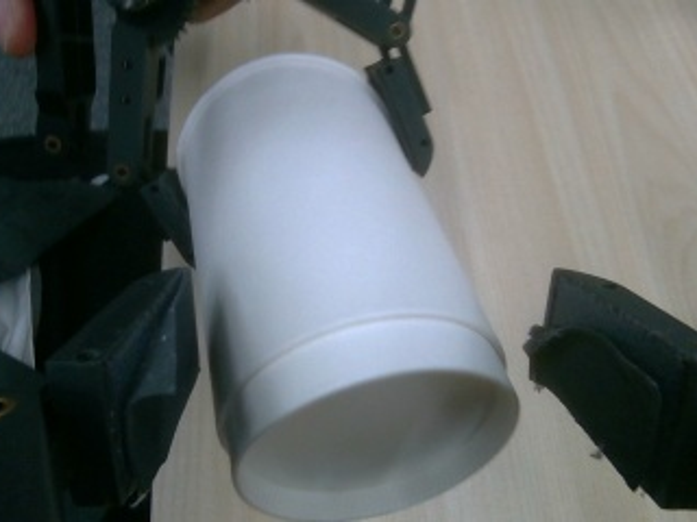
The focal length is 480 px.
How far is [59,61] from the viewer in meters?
0.142

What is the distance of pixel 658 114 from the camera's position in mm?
268

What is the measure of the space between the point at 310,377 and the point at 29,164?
40.8 centimetres

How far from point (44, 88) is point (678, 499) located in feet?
0.616

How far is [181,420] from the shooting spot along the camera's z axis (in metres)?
0.182

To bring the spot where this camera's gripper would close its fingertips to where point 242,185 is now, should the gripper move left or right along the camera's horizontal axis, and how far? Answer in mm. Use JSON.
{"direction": "left", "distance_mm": 30}

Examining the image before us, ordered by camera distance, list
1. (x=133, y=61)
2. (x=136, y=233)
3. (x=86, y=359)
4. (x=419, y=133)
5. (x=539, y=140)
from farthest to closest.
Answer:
1. (x=136, y=233)
2. (x=539, y=140)
3. (x=419, y=133)
4. (x=133, y=61)
5. (x=86, y=359)

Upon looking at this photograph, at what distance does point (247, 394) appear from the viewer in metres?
0.074

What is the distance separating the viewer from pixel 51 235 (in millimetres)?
293

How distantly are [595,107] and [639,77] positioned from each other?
39mm

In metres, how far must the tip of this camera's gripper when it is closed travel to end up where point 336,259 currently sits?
0.017

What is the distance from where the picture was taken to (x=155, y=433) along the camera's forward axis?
7.1cm

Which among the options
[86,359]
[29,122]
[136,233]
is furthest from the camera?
[29,122]

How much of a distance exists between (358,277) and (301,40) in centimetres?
21.1

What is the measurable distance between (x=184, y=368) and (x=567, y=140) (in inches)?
9.41

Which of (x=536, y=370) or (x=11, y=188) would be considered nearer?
(x=536, y=370)

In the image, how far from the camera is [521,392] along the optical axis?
0.664 ft

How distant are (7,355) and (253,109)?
0.737ft

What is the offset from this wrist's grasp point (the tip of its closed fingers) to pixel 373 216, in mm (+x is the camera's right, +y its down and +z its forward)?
(2, -16, -11)

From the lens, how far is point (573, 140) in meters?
0.254

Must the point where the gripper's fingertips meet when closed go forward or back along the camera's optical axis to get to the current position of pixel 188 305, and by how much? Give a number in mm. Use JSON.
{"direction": "back", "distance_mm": 24}

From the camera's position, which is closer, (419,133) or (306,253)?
(306,253)

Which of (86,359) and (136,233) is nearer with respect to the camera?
(86,359)

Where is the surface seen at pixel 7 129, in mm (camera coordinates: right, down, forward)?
(-633, -245, 840)

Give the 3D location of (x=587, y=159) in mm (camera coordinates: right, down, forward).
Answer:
(123, -52, 251)

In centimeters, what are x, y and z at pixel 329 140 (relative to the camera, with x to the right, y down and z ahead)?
(-0.5, -3.2, 12.3)

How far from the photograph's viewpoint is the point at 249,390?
74 mm
